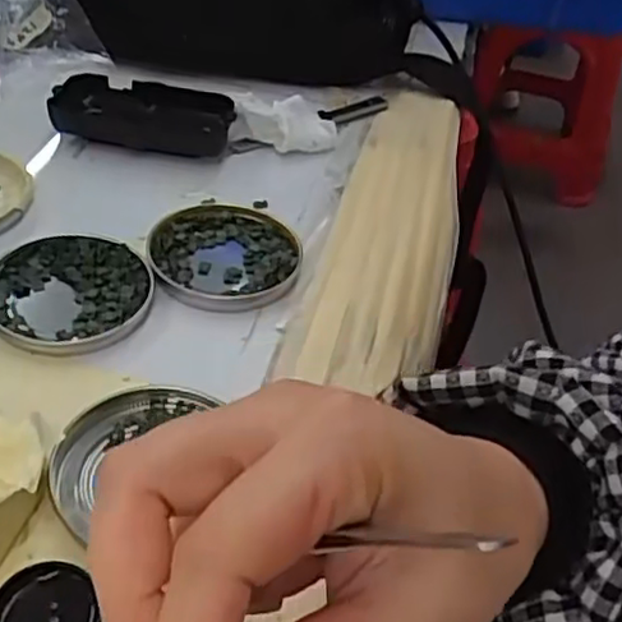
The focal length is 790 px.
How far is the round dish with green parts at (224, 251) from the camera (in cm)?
42.1
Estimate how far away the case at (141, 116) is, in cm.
50.1
